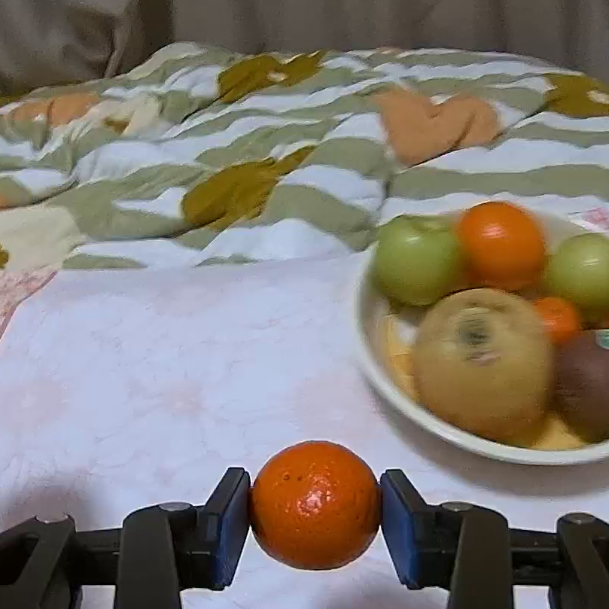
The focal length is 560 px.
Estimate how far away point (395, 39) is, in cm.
124.5
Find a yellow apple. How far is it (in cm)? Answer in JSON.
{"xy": [485, 364], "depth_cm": 23.2}
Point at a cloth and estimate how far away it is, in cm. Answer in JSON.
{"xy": [168, 368], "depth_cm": 33.0}
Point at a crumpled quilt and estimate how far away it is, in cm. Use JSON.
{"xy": [229, 165], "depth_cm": 84.7}
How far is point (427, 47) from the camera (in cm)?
125.9
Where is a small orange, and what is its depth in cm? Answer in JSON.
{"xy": [315, 505], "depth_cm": 12.5}
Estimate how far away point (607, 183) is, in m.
0.711
